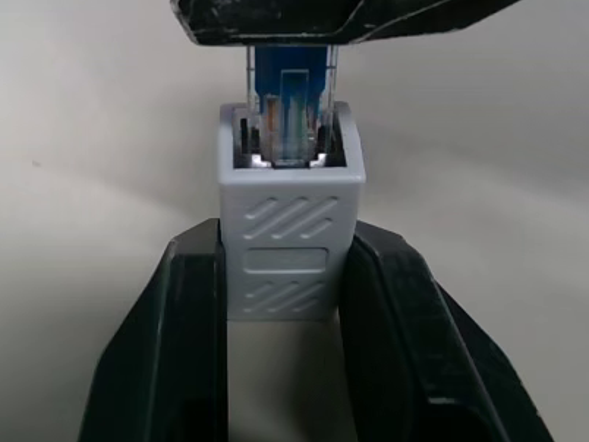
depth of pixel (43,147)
12.4 cm
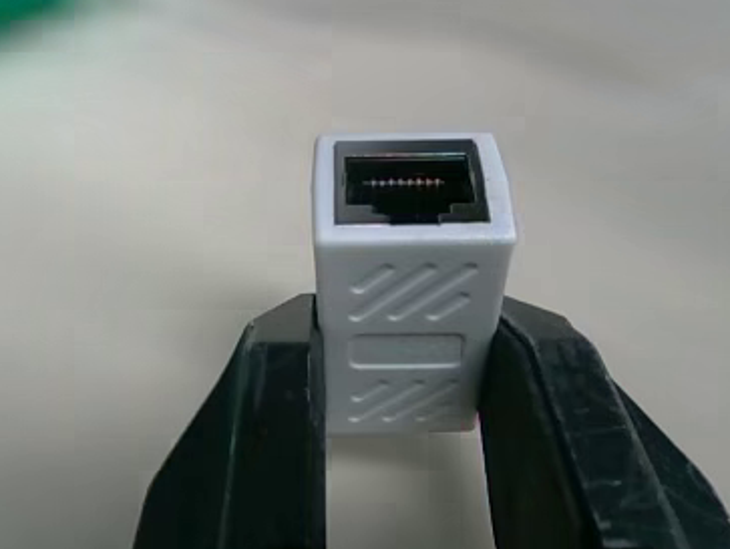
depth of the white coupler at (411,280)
8.4 cm
